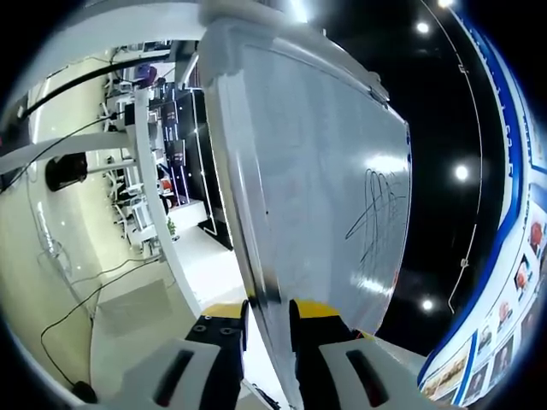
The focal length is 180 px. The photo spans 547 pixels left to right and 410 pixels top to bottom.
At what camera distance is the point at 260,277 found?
0.100 metres

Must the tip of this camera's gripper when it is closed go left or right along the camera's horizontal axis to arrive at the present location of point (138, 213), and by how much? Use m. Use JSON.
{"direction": "left", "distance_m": 1.814}

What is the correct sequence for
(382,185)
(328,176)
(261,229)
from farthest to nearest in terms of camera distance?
(382,185) → (328,176) → (261,229)

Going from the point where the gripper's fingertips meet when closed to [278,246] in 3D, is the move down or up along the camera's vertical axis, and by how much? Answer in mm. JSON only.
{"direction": "up", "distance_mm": 31}

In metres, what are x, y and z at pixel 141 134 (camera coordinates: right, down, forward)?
(-0.232, -0.138, 0.231)

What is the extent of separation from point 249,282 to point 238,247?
24 mm

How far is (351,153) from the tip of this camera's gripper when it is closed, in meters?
0.141

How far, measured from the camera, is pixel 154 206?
0.885 ft

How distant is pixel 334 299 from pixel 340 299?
0.050ft

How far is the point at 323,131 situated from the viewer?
0.436ft

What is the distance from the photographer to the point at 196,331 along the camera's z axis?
65 mm

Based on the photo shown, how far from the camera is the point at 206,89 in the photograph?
6.8 cm

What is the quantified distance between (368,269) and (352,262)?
0.225 ft

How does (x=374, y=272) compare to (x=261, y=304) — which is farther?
(x=374, y=272)

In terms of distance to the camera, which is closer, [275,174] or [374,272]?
[275,174]

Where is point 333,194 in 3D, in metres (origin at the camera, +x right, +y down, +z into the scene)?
(0.050, -0.016, 0.146)

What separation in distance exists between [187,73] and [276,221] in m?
0.540

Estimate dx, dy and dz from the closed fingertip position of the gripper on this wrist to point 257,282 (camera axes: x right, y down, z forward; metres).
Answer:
(-0.007, -0.011, -0.025)

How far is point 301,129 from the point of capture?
0.117 meters

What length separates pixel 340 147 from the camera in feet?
0.489

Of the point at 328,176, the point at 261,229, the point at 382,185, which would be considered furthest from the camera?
the point at 382,185

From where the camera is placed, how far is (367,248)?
0.210 metres

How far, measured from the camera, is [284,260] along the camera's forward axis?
114 mm

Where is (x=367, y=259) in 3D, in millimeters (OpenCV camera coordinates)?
(126, 61, 216)

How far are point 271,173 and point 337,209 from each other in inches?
3.04

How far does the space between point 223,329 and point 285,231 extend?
6.9 cm

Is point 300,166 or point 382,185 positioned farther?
point 382,185
